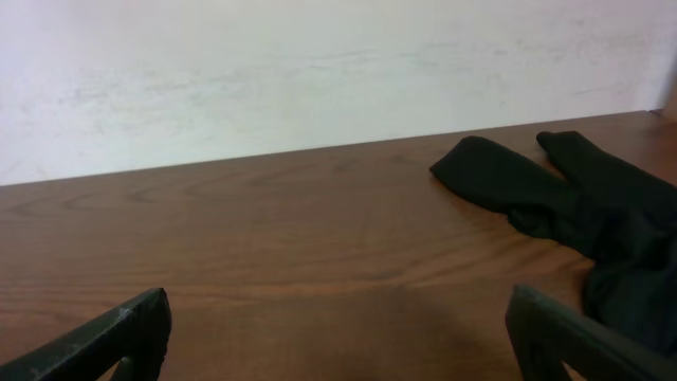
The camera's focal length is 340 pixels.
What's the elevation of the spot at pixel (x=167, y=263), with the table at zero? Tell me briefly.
Its height is 0.000 m.

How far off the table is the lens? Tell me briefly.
The camera is at 0.248 m.

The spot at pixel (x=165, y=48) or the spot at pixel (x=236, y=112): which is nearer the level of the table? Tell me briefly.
The spot at pixel (x=236, y=112) is lower.

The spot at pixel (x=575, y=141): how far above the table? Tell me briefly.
It's 0.022 m up.

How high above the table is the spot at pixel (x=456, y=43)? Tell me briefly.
It's 0.148 m up.

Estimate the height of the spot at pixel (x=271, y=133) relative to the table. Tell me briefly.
Its height is 0.038 m.

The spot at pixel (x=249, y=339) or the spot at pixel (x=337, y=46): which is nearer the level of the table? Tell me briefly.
The spot at pixel (x=249, y=339) is lower.

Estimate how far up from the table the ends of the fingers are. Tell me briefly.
The tips are 0.170 m up.

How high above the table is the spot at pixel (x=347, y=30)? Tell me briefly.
It's 0.186 m up.

